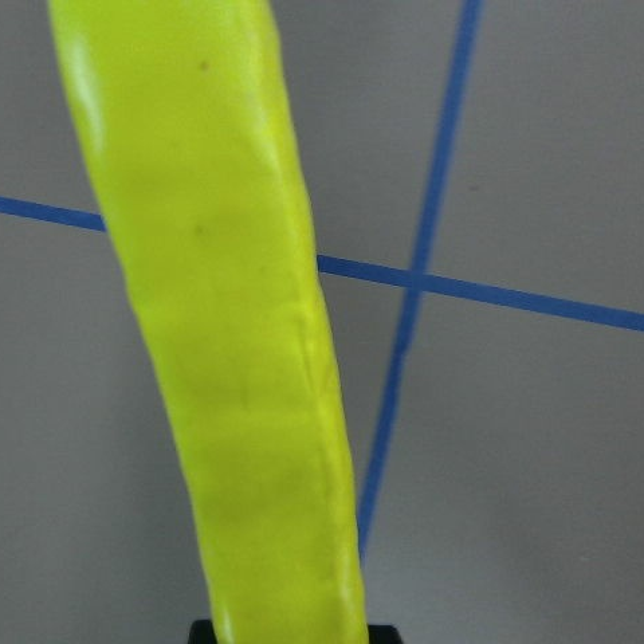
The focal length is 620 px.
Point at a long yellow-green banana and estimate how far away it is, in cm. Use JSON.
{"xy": [176, 86], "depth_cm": 10.8}
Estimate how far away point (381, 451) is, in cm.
39.3
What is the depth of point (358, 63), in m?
0.34
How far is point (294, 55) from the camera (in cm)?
34.3
